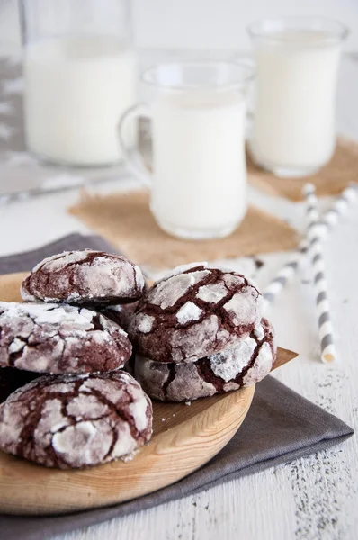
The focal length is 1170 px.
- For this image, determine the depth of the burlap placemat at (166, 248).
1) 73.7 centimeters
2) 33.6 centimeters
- 1) 73.7 centimeters
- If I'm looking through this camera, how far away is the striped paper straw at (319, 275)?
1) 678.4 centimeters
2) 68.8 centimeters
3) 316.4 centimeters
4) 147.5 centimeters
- 2) 68.8 centimeters
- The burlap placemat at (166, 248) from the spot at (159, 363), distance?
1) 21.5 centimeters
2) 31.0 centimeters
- 1) 21.5 centimeters
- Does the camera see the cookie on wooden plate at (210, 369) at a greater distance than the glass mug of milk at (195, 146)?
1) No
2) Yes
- 1) No
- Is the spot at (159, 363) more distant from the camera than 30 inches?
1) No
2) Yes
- 1) No
